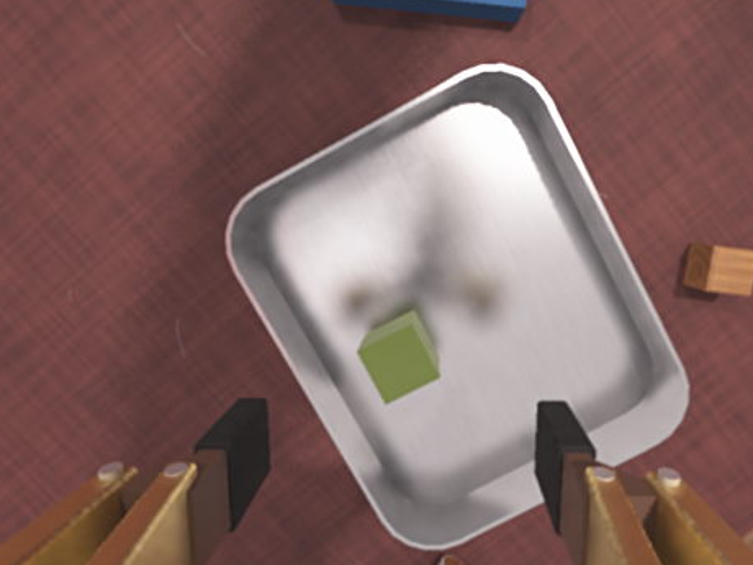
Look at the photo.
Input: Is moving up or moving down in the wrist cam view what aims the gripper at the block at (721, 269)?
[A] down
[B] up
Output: [B]
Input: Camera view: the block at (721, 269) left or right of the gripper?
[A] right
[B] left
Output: [A]
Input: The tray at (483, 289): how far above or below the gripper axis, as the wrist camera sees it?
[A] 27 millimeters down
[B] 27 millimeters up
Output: [B]
